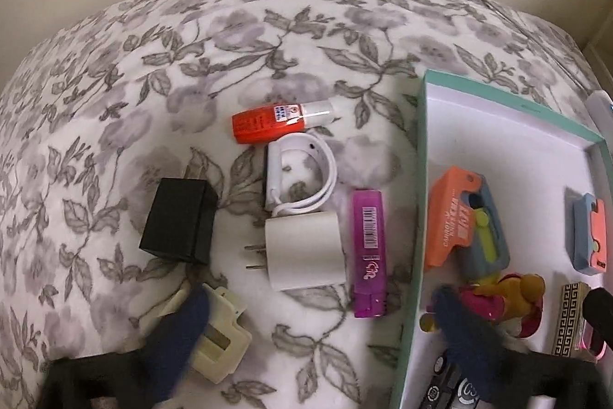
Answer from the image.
Q1. In terms of distance to the camera, which is greater: the black toy car or the black adapter at pixel column 180, row 222?
A1. The black adapter

Q2. Width of the purple packet please.
A2. 1.9 centimetres

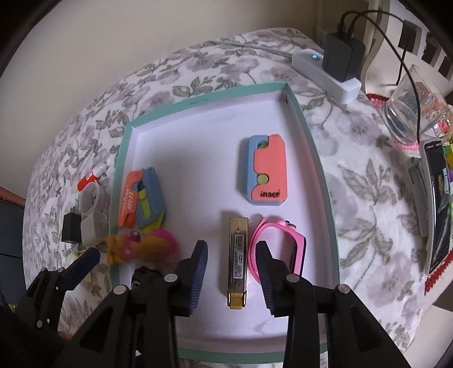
Q3. In terms of distance to the camera, which is greater: the power strip or the pink watch?
A3. The power strip

Q4. Width of the gold lighter please.
A4. 1.5 centimetres

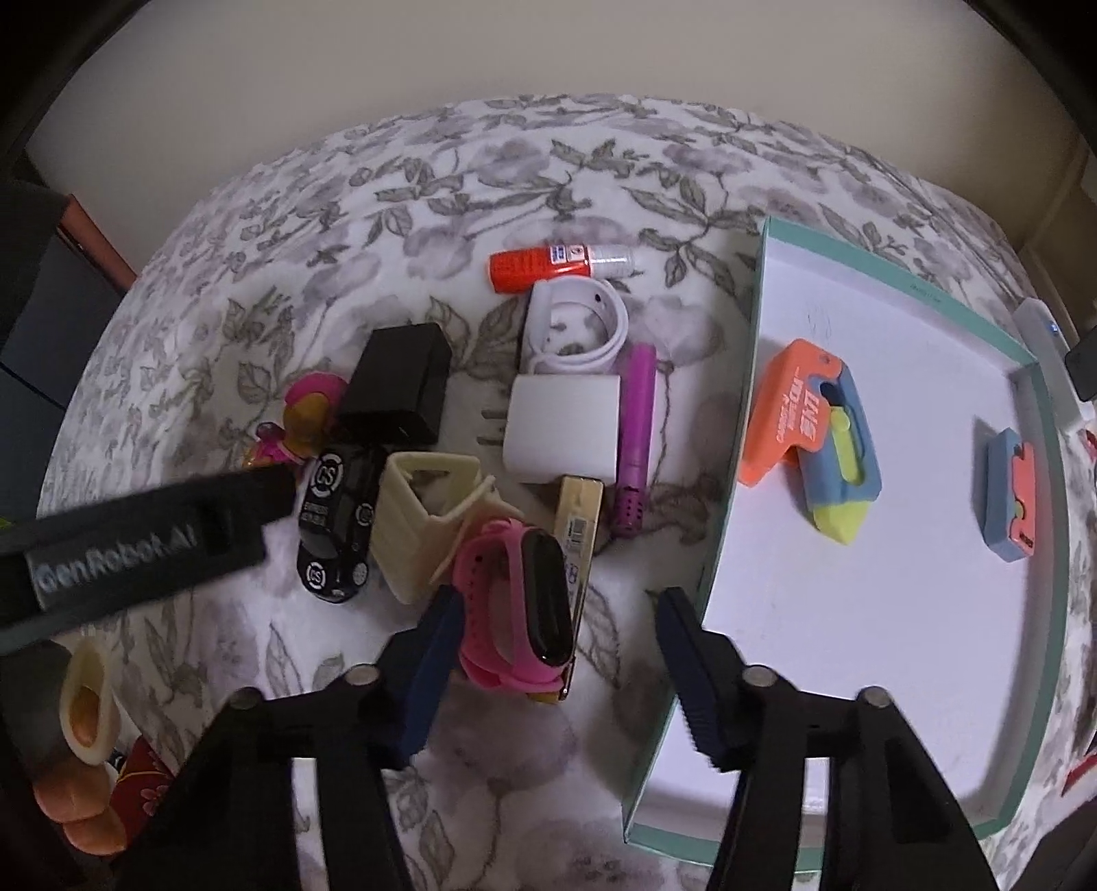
Q5. In terms of distance to the camera, which is greater: the white charger at pixel column 561, row 419 or the orange glue bottle?
A5. The orange glue bottle

Q6. Width of the white charger at pixel column 561, row 419 please.
A6. 4.1 centimetres

